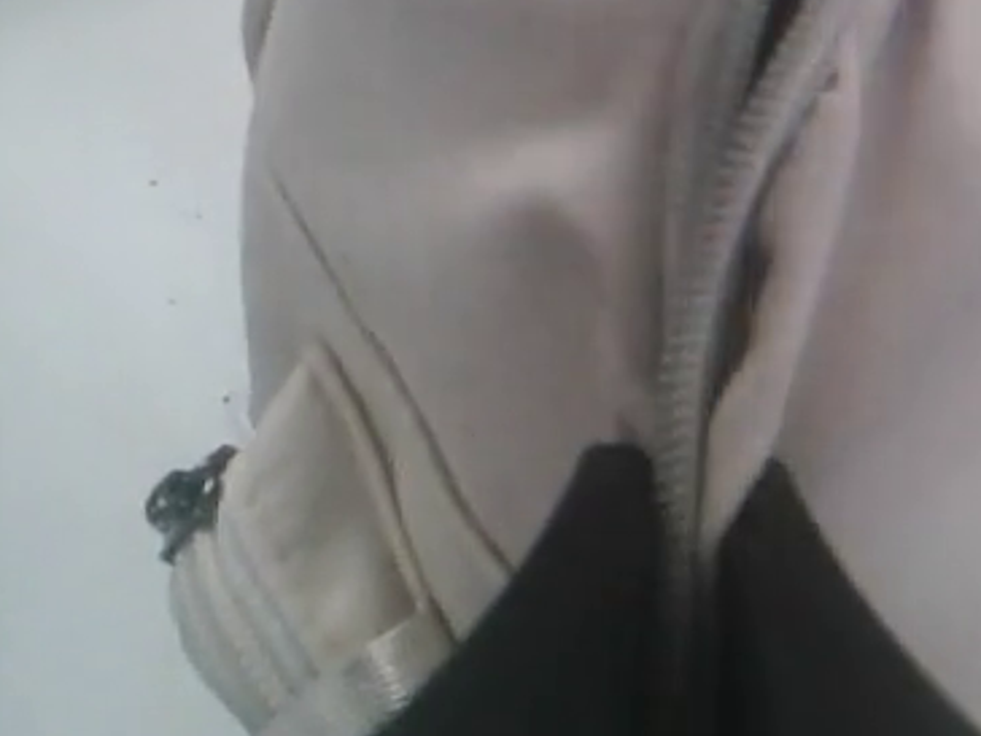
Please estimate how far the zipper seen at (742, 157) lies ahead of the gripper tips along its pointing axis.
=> 0.8 cm
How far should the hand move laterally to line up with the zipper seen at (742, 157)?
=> right: 0.6 cm
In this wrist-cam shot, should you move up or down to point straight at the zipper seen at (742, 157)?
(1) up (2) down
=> 1
